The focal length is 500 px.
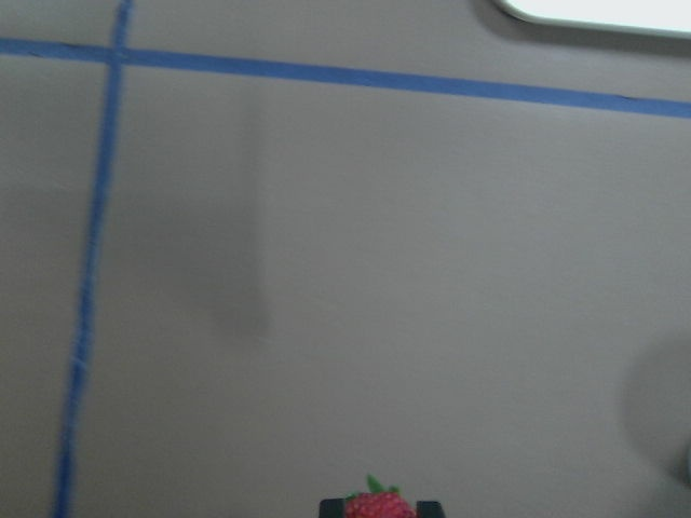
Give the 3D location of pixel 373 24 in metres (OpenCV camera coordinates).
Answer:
(0.016, -0.140, 0.296)

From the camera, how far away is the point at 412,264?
0.30 meters

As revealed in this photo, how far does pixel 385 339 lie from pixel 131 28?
233 mm

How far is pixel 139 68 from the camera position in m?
0.29

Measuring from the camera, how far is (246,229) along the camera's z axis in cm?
29.1

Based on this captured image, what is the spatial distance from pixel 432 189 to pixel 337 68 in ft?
0.29

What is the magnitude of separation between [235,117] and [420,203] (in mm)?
119

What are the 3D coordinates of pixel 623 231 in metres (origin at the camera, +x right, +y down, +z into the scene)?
(0.167, -0.018, 0.301)

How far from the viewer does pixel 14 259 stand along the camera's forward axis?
28.5 cm

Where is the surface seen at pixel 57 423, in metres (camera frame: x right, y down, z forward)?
(-0.163, 0.092, 0.284)

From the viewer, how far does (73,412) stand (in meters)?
0.28

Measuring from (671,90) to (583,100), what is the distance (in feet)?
0.18

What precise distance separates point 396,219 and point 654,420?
197mm

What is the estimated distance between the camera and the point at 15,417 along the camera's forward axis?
283 millimetres

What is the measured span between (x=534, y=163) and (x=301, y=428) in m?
0.21

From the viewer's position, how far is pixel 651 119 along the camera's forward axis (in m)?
0.30

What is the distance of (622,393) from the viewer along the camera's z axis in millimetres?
300

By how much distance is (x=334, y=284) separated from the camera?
0.960ft
